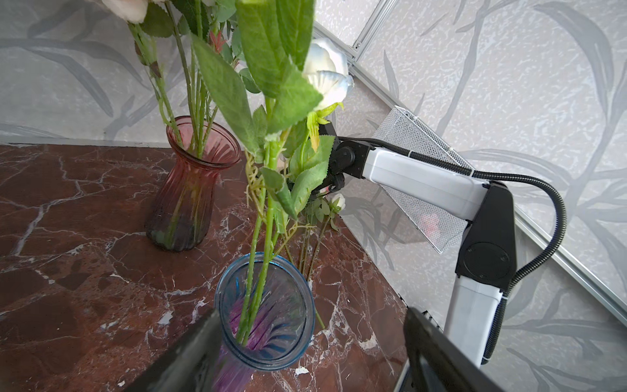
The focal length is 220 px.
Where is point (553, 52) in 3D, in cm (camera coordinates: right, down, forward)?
(53.1, -29.4, 48.3)

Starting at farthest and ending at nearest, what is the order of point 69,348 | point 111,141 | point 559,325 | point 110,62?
point 559,325
point 111,141
point 110,62
point 69,348

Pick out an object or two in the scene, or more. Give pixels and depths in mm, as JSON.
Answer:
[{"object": "red vase", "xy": [193, 189], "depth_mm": 341}, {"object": "purple vase", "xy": [281, 352], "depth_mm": 200}]

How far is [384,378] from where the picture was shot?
1.557 ft

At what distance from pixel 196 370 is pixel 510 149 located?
72.8 cm

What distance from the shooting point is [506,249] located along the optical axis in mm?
285

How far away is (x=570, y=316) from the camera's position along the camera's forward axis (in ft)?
1.666

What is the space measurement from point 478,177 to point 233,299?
39.8 centimetres

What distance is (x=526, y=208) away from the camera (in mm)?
538

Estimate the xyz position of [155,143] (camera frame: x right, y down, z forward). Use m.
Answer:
(-0.394, -0.121, 0.551)

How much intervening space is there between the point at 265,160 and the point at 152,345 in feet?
1.111

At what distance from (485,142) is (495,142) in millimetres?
22

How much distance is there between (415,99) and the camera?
2.185ft

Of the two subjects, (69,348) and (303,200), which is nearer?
(303,200)

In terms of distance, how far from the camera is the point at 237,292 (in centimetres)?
22.3

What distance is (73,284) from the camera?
30.5cm

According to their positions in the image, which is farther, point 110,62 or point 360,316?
point 360,316

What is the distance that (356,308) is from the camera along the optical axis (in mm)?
558
